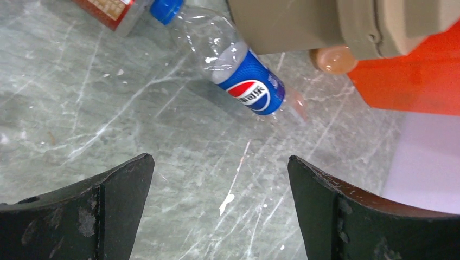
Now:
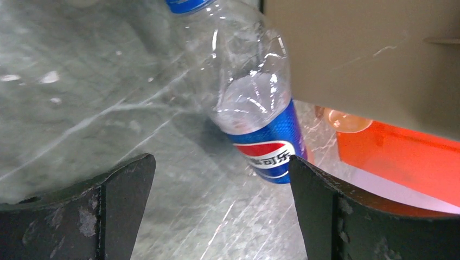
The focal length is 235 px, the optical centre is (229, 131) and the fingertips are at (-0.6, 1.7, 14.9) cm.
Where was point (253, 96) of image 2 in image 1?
[221, 57]
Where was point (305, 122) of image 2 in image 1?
[304, 75]
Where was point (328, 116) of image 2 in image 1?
[320, 64]
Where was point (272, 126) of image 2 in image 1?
[239, 71]
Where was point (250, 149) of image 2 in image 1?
[234, 91]
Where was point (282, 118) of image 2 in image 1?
[245, 65]
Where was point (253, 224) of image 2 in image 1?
[275, 160]
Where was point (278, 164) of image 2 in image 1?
[258, 97]
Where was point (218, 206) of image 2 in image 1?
[237, 142]
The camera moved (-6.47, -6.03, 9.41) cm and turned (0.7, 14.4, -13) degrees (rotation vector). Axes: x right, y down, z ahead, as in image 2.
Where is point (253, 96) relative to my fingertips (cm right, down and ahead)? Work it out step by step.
Same point in image 1: (221, 57)
Lens distortion: small
With the camera's turn undone = (221, 57) rotated by (-0.7, -14.4, 13) degrees = (178, 51)
Shift in x = 178 - 253 = -75 px
Pixels from centre = 178 - 229 = -51 px
Depth = (focal length × move right - pixels from centre × move ahead) / shift = (235 × (-6.47) - (-51) × 9.41) / (-75) = (-1520.45 - (-479.91)) / (-75) = -1040.54 / (-75) = 13.9 cm
Right of the camera = (x - centre x) × depth / focal length = (253 - 229) × 13.9 / 235 = 1.4 cm
Down from the camera = (y - centre y) × depth / focal length = (96 - 131) × 13.9 / 235 = -2.1 cm
From the fingertips = (right, down, depth) - fingertips = (1.4, -2.1, 13.9) - (-0.6, 1.7, 14.9) = (2.0, -3.8, -1.0) cm
Is that point where the fingertips would close? no
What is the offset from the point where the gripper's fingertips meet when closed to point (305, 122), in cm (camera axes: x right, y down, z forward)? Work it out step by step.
Same point in image 1: (304, 75)
Lens distortion: small
With the camera's turn undone = (304, 75) rotated by (-0.7, -14.4, 13) degrees = (253, 92)
Shift in x = 253 - 305 = -52 px
Pixels from centre = 253 - 229 = 24 px
Depth = (focal length × move right - pixels from centre × move ahead) / shift = (235 × (-6.47) - 24 × 9.41) / (-52) = (-1520.45 - 225.84) / (-52) = -1746.29 / (-52) = 33.6 cm
Right of the camera = (x - centre x) × depth / focal length = (305 - 229) × 33.6 / 235 = 10.9 cm
Down from the camera = (y - centre y) × depth / focal length = (122 - 131) × 33.6 / 235 = -1.3 cm
From the fingertips = (right, down, depth) - fingertips = (10.9, -1.3, 33.6) - (-0.6, 1.7, 14.9) = (11.5, -3.0, 18.7) cm
Is that point where the fingertips would close? no
